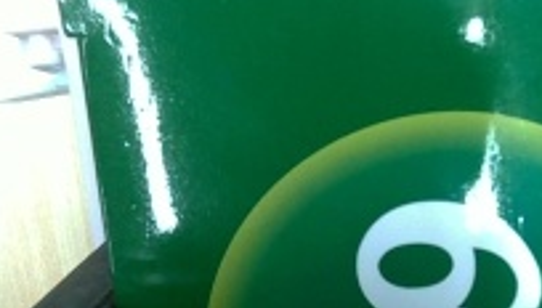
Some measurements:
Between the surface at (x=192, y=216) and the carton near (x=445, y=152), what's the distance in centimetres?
3.0cm.

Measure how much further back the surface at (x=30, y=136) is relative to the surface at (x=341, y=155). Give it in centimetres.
17.1cm.

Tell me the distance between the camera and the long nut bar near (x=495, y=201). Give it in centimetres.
No long nut bar visible.

